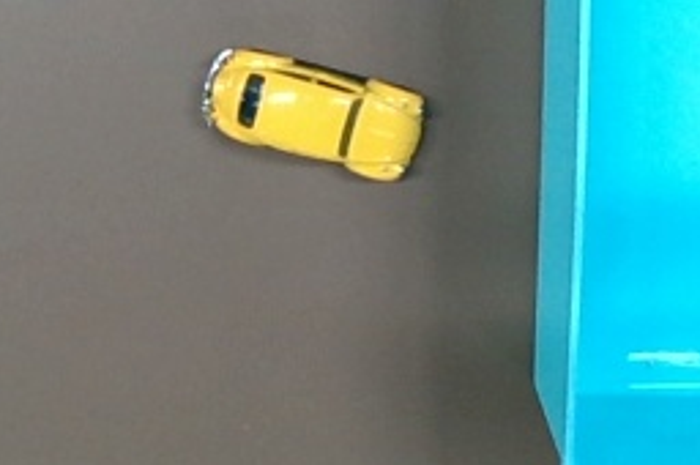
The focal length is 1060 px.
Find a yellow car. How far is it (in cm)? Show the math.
Location: (263, 99)
Edge pixels: (206, 82), (419, 142)
Size in the image = sqrt((419 - 206)**2 + (142 - 82)**2) = 221 px
Actual size ~ 10.9 cm
Depth = focal length * actual size / size in the image = 1060 * 10.9 / 221 = 52.3 cm
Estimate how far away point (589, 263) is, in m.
0.547
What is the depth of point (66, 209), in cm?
55.6
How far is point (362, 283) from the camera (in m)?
0.555
